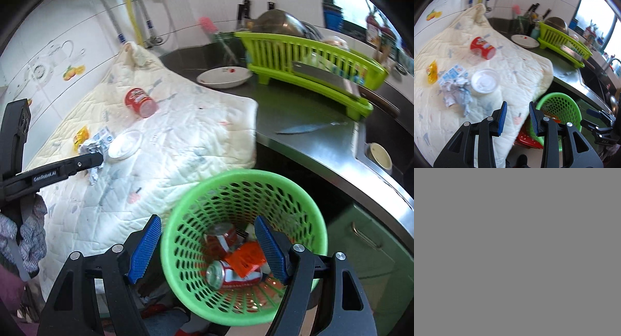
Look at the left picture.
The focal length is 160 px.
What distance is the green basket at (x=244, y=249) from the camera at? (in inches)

11.6 inches.

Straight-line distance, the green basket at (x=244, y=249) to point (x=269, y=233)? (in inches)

9.3 inches.

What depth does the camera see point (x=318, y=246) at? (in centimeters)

18.6 centimeters.

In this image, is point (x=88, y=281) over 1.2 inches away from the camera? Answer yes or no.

Yes.

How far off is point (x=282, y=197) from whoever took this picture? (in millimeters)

282 millimeters.

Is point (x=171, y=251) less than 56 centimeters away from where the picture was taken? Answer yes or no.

Yes.

